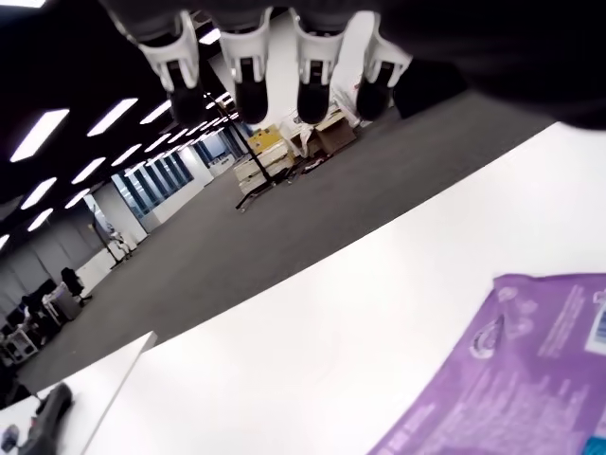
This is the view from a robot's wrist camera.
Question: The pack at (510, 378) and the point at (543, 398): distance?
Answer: 15 millimetres

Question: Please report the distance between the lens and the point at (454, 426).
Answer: 95 millimetres

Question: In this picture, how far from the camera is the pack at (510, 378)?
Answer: 90 millimetres

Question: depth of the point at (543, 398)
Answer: 75 millimetres

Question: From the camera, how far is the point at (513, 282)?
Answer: 128 millimetres

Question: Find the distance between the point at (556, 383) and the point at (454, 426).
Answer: 33 millimetres

